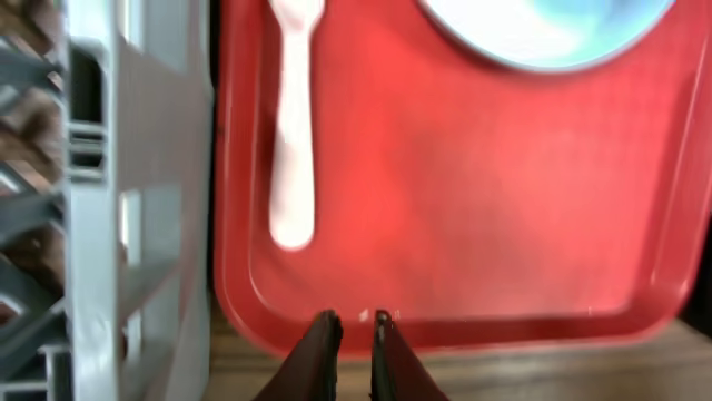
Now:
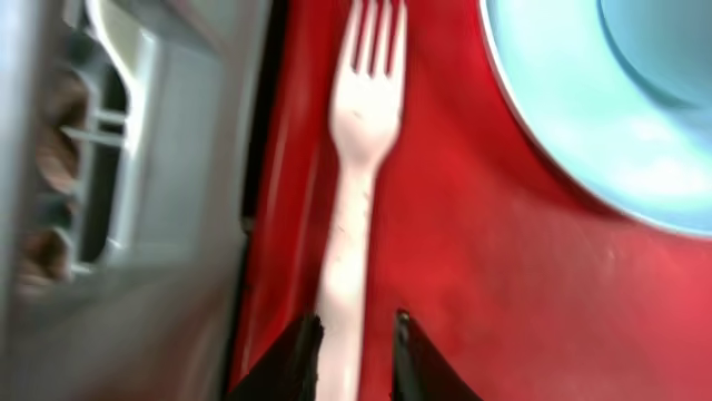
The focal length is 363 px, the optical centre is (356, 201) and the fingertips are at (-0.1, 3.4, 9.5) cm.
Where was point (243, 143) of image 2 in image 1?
[205, 1]
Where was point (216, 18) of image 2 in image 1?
out of view
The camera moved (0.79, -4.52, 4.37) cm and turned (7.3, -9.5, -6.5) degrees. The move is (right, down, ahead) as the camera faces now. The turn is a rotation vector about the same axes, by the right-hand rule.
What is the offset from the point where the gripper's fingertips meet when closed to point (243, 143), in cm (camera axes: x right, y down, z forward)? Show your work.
Match in image 1: (205, 1)
Lens distortion: small
With the camera's turn undone = (205, 1) rotated by (-7.3, 9.5, 6.5) degrees = (296, 54)
Disparity in y = 54 - 143 = -89 px
Pixels from centre = 54 - 201 = -147 px
Depth = (focal length · move down - pixels from centre · move ahead) / disparity = (363 · (-4.52) - (-147) · 4.37) / (-89) = (-1640.76 - (-642.39)) / (-89) = -998.37 / (-89) = 11.2 cm
Right of the camera = (x - centre x) · depth / focal length = (243 - 356) · 11.2 / 363 = -3.5 cm
Down from the camera = (y - centre y) · depth / focal length = (143 - 201) · 11.2 / 363 = -1.8 cm
From the fingertips = (right, down, depth) - fingertips = (-3.5, -1.8, 11.2) - (-0.1, 3.4, 9.5) = (-3.4, -5.2, 1.7) cm
Is that point where the fingertips would close? no
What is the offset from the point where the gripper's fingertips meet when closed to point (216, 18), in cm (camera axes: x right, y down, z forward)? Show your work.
Match in image 1: out of view, so can't triangulate
Depth ≈ 8.4 cm
Right of the camera = (x - centre x) · depth / focal length = (216 - 356) · 8.4 / 363 = -3.2 cm
Down from the camera = (y - centre y) · depth / focal length = (18 - 201) · 8.4 / 363 = -4.2 cm
From the fingertips = (right, down, depth) - fingertips = (-3.2, -4.2, 8.4) - (-0.1, 3.4, 9.5) = (-3.1, -7.6, -1.1) cm
Is that point where the fingertips would close? no
